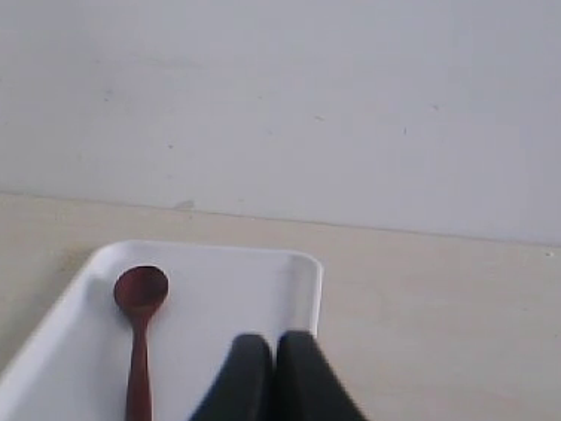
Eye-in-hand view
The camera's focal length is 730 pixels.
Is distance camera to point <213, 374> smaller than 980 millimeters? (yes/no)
yes

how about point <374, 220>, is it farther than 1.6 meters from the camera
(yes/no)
no

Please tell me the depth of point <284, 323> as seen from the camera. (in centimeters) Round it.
approximately 55 centimeters

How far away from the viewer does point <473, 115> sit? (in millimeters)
approximately 634 millimeters

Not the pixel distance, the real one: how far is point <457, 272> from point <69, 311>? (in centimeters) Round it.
approximately 32 centimeters

